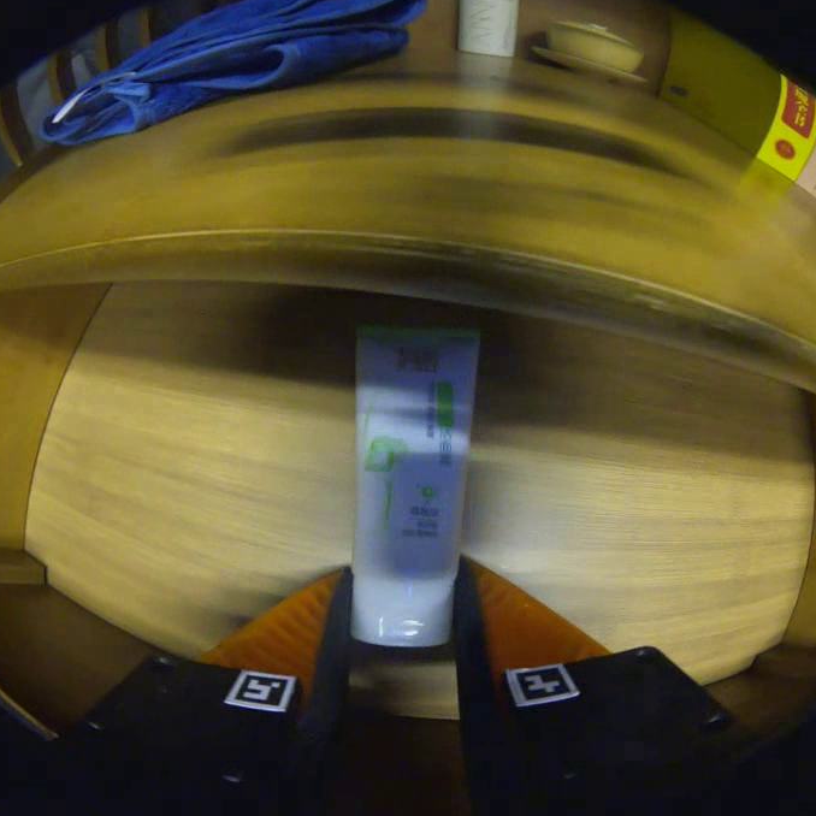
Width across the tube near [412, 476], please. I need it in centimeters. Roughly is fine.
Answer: 4 cm.
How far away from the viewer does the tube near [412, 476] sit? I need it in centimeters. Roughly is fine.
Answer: 13 cm.
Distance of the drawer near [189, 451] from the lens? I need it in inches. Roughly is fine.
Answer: 6 in.
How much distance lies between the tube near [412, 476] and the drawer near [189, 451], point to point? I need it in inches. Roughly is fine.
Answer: 4 in.
